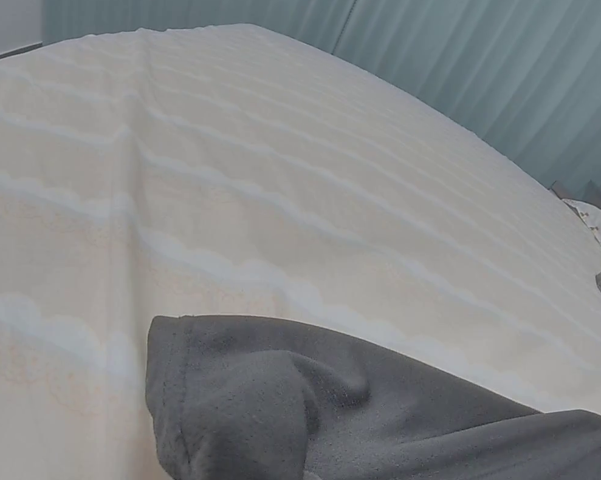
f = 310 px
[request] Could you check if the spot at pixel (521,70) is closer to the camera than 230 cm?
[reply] yes
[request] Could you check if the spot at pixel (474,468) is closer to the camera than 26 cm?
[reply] yes
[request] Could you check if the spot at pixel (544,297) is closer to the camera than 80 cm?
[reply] yes
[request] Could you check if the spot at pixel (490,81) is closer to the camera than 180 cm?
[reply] yes
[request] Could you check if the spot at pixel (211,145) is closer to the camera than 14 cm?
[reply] no
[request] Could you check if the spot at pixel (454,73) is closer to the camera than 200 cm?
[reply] yes
